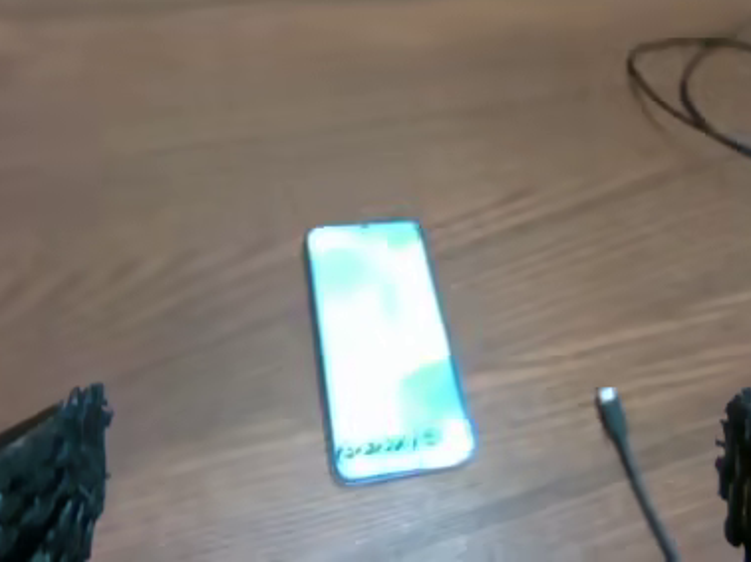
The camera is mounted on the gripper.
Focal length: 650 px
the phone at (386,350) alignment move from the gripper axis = Left 0.8 inches / down 6.5 inches.
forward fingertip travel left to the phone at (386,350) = 8.9 inches.
